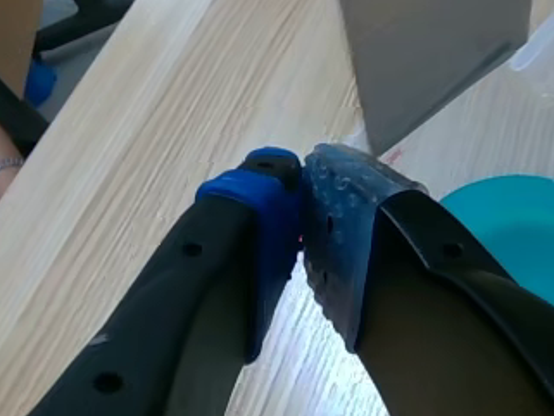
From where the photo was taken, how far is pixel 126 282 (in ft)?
1.093

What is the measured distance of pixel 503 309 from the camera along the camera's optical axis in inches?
3.11

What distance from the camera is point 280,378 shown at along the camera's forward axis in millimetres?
275

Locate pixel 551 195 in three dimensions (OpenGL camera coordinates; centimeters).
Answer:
(9.6, 0.5, -24.2)

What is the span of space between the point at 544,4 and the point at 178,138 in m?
0.202

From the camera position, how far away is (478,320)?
7.9 centimetres

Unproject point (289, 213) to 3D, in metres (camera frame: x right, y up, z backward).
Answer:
(0.002, -0.001, -0.119)

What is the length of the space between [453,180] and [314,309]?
79mm

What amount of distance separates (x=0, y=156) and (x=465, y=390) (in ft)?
1.946

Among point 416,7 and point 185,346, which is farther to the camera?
point 416,7

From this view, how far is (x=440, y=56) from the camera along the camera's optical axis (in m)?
0.127

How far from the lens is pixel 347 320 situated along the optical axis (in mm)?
115

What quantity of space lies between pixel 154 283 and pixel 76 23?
1787 millimetres

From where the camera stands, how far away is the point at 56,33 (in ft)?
5.684

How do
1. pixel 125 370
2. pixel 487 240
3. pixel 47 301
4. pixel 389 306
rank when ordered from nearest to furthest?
pixel 125 370 → pixel 389 306 → pixel 487 240 → pixel 47 301

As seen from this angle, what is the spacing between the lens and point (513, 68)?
0.208 meters

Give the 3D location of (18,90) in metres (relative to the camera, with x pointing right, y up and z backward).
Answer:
(-0.465, 0.211, -1.186)

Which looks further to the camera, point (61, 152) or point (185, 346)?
point (61, 152)

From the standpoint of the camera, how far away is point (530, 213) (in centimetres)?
24.9

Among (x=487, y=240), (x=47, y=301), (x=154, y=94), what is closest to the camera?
(x=487, y=240)

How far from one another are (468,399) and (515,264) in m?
0.176

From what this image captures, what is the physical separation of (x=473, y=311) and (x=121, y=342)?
40mm
